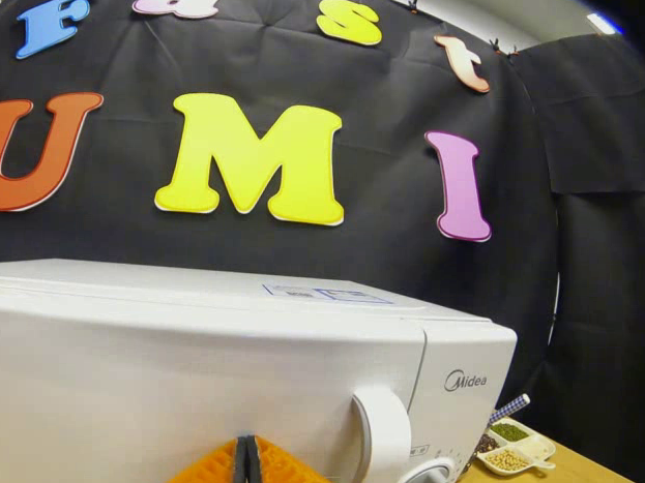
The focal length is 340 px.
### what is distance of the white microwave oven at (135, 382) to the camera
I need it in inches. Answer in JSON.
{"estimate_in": 4.0}

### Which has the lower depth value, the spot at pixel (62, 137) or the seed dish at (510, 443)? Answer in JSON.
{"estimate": "seed dish at (510, 443)"}

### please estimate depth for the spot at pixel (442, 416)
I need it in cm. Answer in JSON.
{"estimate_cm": 13.9}

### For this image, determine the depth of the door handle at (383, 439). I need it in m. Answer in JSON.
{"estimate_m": 0.107}

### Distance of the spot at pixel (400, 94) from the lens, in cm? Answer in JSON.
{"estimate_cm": 70.5}

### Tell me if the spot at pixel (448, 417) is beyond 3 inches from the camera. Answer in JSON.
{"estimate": true}

